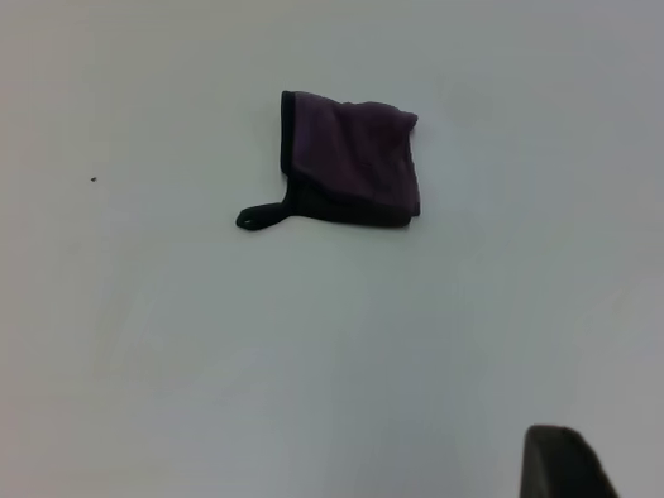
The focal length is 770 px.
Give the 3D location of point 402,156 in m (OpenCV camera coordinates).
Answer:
(0.055, -0.073, 0.604)

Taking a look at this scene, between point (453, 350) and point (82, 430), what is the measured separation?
0.808ft

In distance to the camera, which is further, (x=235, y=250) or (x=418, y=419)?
(x=235, y=250)

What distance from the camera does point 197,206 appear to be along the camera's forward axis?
577mm

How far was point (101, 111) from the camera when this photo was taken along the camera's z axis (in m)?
0.622

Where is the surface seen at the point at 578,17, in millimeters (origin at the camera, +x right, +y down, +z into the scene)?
(228, -215, 726)

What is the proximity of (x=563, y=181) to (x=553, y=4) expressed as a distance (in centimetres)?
21.3

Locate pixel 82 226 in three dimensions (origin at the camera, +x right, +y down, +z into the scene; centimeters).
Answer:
(-18.1, -1.6, 56.0)

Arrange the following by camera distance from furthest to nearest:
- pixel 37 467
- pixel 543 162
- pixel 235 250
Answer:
pixel 543 162 → pixel 235 250 → pixel 37 467

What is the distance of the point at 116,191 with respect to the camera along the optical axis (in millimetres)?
579

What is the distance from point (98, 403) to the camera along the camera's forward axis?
1.596 ft

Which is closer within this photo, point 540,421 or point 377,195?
point 540,421

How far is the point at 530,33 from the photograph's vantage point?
0.709 m

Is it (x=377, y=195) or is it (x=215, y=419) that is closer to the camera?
(x=215, y=419)

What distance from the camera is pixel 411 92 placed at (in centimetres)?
65.8

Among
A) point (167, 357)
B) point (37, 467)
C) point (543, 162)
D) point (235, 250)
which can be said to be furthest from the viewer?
point (543, 162)

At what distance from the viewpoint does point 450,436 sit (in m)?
0.491

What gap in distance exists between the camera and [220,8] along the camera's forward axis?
2.297 ft

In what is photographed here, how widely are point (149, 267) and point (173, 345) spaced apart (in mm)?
65

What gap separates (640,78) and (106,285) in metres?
0.485

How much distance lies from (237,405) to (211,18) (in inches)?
14.48

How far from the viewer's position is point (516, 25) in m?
0.713

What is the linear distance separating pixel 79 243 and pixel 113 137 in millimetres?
102
